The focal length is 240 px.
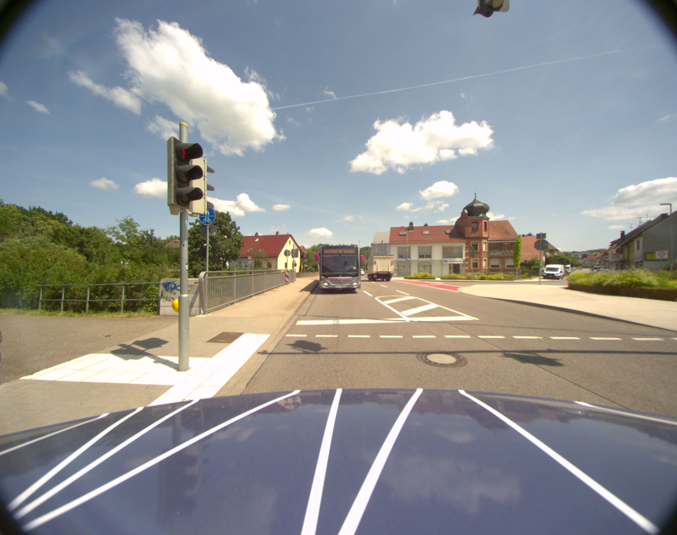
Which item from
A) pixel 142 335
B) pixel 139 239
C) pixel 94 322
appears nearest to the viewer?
pixel 142 335

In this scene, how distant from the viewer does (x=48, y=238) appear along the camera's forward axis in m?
47.5

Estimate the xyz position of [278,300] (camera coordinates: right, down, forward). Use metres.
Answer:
(-2.86, 1.61, 11.51)

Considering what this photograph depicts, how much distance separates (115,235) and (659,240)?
8169 centimetres

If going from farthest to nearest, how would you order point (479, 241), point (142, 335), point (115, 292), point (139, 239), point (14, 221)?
point (139, 239), point (479, 241), point (14, 221), point (115, 292), point (142, 335)

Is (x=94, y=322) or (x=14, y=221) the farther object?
(x=14, y=221)

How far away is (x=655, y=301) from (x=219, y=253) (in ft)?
147

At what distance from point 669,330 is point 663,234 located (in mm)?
42333

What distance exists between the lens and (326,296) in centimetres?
1451

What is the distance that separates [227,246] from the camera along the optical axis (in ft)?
120

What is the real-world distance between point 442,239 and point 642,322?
116ft

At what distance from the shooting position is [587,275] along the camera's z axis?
14.5 m

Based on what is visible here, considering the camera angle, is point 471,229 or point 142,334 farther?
point 471,229

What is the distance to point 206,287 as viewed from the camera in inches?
300

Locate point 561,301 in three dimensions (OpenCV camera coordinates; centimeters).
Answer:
(938, 143, 990)

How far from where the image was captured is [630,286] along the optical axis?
33.4 ft

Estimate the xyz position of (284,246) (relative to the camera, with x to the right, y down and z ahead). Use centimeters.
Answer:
(-1102, -433, 4920)

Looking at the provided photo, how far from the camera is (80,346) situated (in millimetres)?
4901

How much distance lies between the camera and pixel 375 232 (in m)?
69.7

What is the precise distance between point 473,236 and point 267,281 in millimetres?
35995

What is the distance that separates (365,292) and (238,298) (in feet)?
28.5

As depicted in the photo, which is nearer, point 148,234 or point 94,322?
point 94,322

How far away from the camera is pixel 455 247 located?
40663 millimetres
